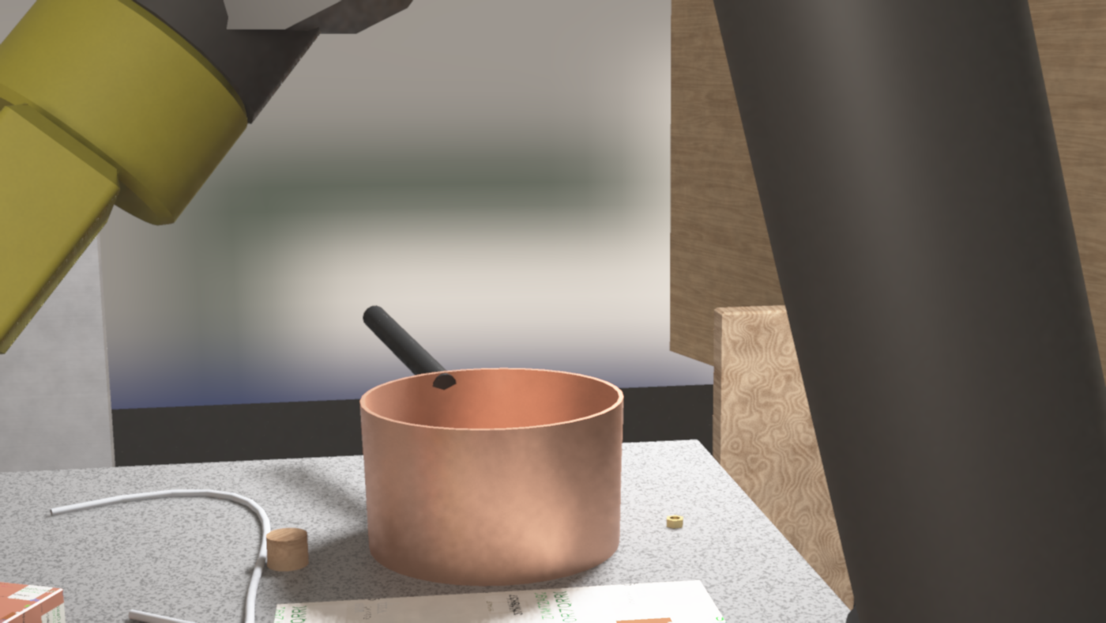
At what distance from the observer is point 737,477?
241.5 cm

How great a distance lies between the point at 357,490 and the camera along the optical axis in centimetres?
124.5

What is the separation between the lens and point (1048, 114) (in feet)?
1.130

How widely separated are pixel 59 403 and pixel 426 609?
2.246m

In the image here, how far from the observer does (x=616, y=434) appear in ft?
3.489

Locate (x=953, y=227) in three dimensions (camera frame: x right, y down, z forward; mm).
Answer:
(92, -19, 327)

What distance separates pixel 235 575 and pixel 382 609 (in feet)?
0.445

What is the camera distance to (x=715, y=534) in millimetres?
1120

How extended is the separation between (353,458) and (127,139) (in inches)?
37.39

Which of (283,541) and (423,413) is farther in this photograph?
(423,413)

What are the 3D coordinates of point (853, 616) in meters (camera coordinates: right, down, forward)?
(0.091, 0.092, 0.432)

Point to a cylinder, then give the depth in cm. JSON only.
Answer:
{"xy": [287, 549], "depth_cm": 104.8}

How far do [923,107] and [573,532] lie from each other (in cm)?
74.0

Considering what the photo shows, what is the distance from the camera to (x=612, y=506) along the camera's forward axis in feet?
3.501

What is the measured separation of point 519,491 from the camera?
100.6 centimetres

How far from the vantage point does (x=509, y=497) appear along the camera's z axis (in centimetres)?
100.5

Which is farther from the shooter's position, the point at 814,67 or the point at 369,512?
the point at 369,512

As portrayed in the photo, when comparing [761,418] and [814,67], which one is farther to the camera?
[761,418]
